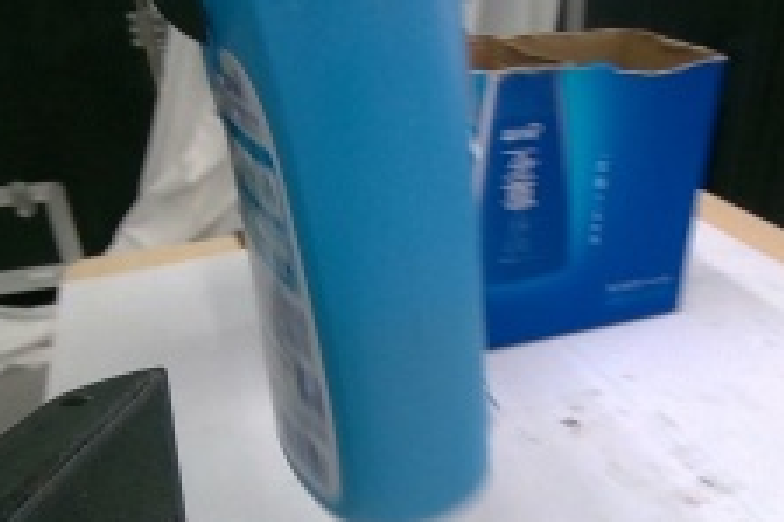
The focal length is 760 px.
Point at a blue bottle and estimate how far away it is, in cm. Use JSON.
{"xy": [334, 1], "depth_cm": 12.4}
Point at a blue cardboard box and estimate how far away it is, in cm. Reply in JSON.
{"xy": [596, 99], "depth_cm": 40.4}
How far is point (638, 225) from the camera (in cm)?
45.8
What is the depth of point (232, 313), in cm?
51.0
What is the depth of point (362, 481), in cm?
17.4
